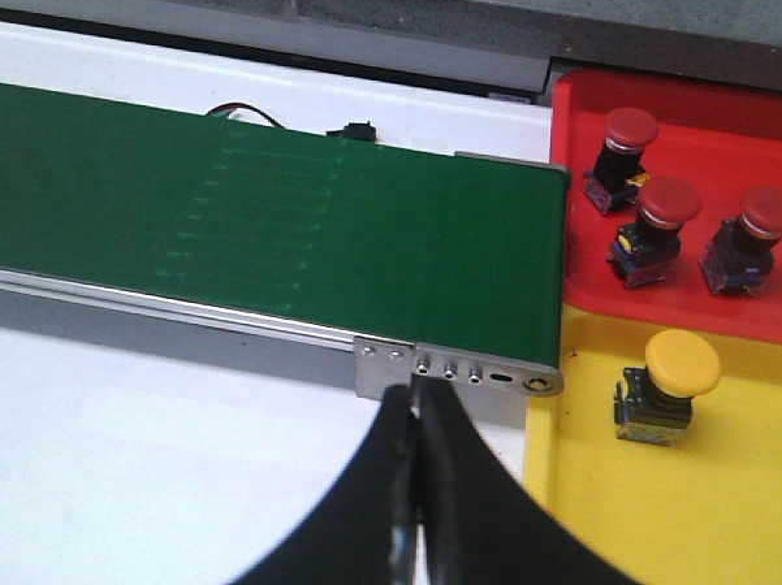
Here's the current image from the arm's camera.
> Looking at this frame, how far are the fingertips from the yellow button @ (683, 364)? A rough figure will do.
26 cm
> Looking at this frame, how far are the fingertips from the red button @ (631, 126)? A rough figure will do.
38 cm
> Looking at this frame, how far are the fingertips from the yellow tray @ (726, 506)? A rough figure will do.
32 cm
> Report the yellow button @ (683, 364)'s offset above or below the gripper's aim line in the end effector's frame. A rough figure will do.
10 cm down
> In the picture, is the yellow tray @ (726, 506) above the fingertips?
no
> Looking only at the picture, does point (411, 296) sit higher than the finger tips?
yes
